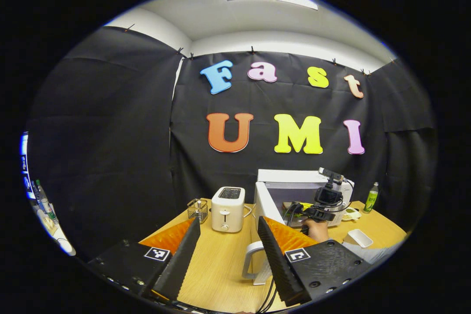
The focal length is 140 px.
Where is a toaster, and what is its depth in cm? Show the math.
Pixel: (227, 208)
Opposite edges: (210, 209), (243, 210)
Span in the image = √((243 − 210)² + (210 − 209)²) = 33 px
Actual span ≈ 12.3 cm
Depth = focal length × actual span / span in the image = 140 × 12.3 / 33 = 52.2 cm
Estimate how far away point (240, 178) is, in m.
0.912
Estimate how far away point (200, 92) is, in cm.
90.6
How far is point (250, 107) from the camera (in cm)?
87.7
